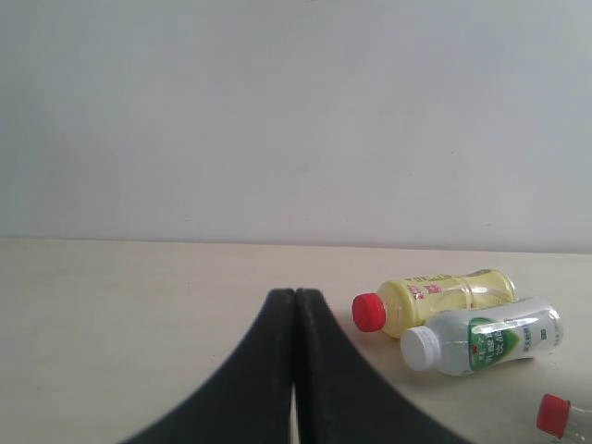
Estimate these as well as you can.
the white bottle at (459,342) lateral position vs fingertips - right by 155 millimetres
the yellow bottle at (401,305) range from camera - 489 millimetres
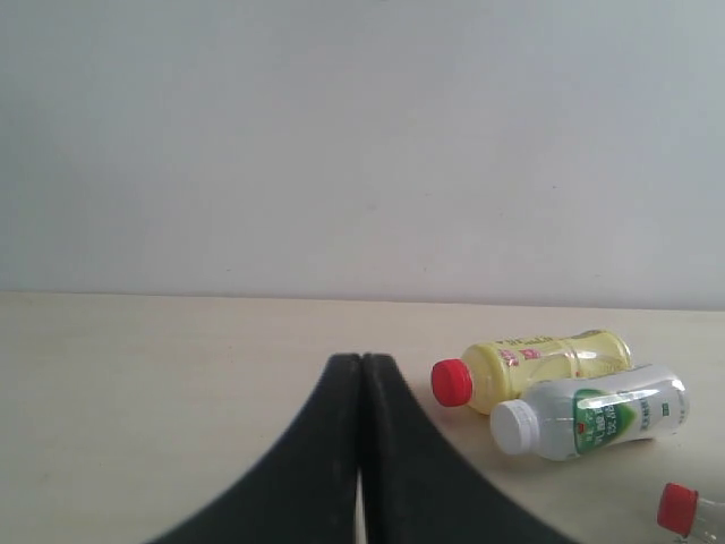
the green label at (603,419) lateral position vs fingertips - right by 191 millimetres
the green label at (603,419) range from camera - 446 millimetres
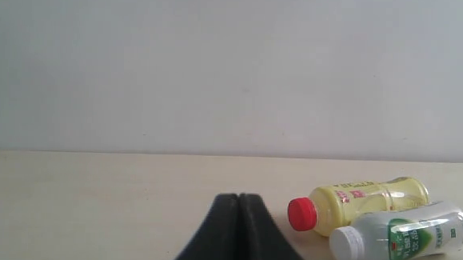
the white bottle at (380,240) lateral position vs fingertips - right by 155 millimetres
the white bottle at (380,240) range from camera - 436 millimetres
